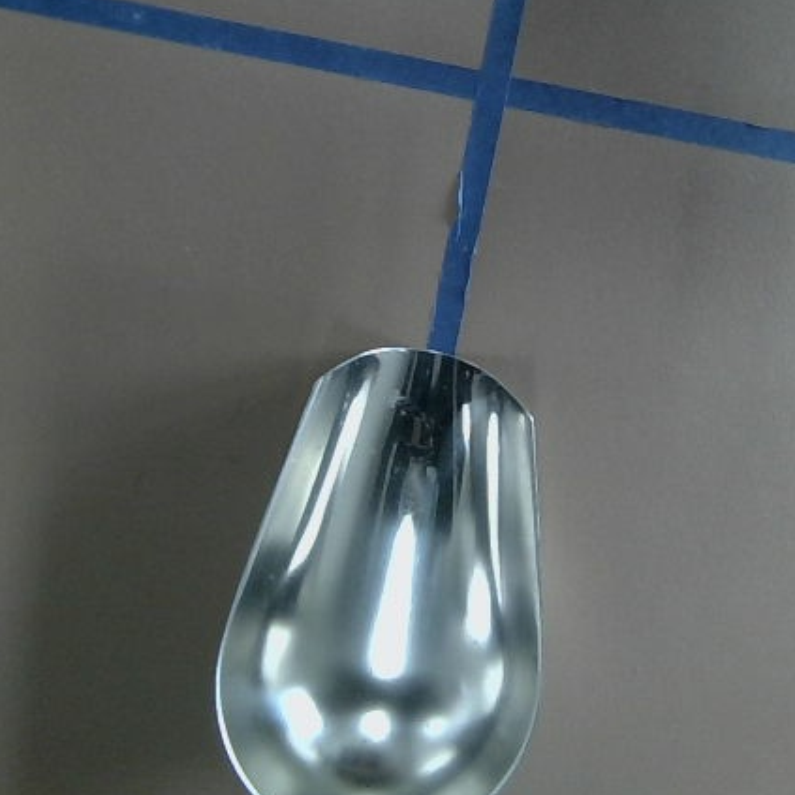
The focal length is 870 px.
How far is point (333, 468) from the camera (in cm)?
27.4
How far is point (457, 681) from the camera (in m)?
0.27
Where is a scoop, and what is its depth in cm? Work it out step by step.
Location: (380, 647)
Endpoints: (243, 575), (536, 575)
Span in the image = 536 - 243 = 293 px
True span ~ 9.3 cm
Distance = focal length * true span / span in the image = 870 * 9.3 / 293 = 27.6 cm
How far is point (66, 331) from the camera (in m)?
0.29
